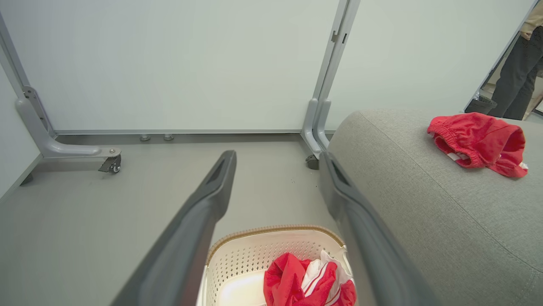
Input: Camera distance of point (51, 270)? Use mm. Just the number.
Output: 435
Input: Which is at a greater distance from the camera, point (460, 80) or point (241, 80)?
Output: point (460, 80)
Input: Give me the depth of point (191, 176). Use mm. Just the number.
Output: 730
